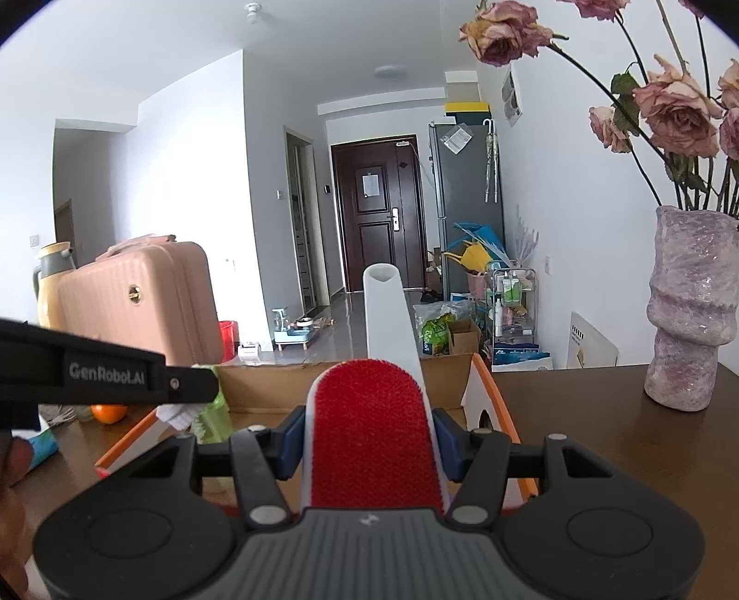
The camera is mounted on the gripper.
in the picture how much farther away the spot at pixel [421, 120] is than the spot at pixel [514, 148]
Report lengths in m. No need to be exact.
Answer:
2.0 meters
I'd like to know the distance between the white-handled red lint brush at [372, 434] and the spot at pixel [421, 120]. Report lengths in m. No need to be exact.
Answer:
4.8 meters
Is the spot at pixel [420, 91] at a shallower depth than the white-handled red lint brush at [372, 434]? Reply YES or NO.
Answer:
NO
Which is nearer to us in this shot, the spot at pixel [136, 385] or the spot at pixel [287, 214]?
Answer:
the spot at pixel [136, 385]
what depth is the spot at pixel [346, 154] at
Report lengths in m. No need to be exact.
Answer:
4.3 meters
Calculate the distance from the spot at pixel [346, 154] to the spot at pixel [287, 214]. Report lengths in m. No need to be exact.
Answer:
1.8 meters
